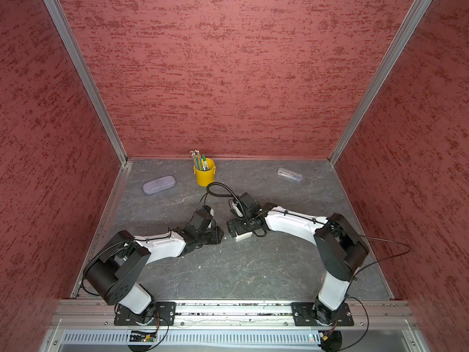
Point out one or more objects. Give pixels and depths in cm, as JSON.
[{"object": "purple glasses case", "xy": [153, 185], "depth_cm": 107.4}]
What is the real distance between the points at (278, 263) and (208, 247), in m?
0.290
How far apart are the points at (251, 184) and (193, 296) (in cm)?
58.6
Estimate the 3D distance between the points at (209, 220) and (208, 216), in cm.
1.6
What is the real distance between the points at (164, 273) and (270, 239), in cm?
45.9
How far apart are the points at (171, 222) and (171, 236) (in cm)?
37.7
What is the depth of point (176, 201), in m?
1.057
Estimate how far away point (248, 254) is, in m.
0.898
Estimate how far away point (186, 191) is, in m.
1.096
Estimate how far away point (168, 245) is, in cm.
58.0
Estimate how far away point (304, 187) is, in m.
1.120
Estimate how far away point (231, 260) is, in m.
0.881
